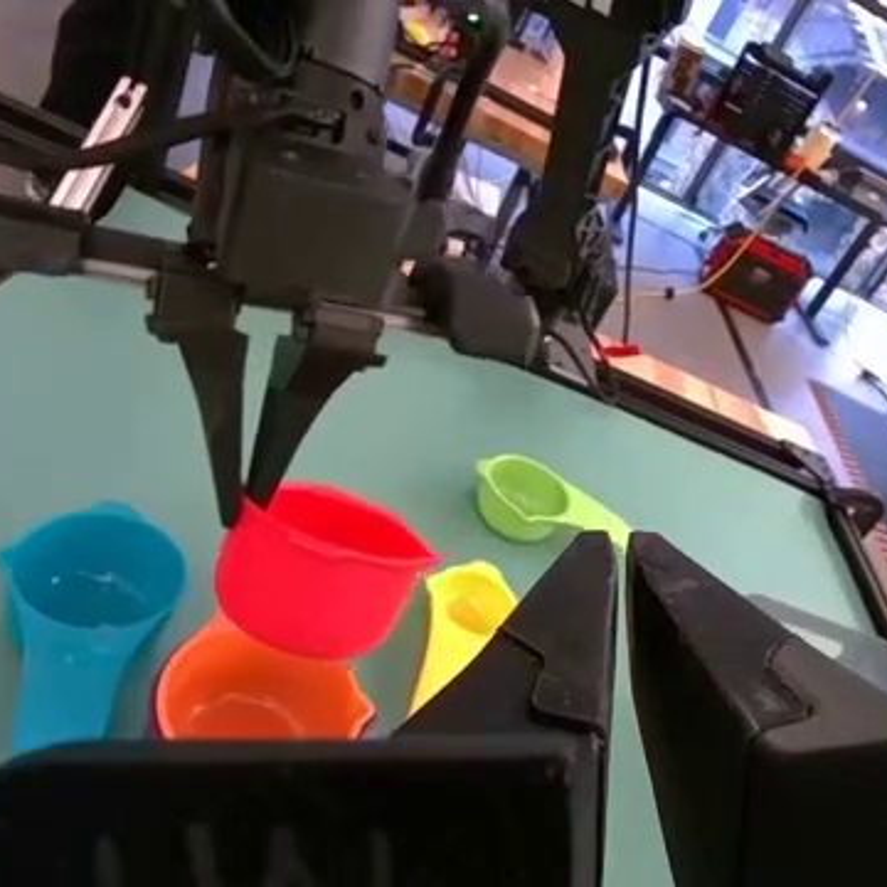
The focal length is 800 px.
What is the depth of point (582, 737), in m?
0.057
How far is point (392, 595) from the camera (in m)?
0.295
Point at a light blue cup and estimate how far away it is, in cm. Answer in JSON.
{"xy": [92, 587], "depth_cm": 38.1}
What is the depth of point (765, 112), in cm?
363.2
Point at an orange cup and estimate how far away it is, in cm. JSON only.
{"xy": [257, 691], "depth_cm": 35.3}
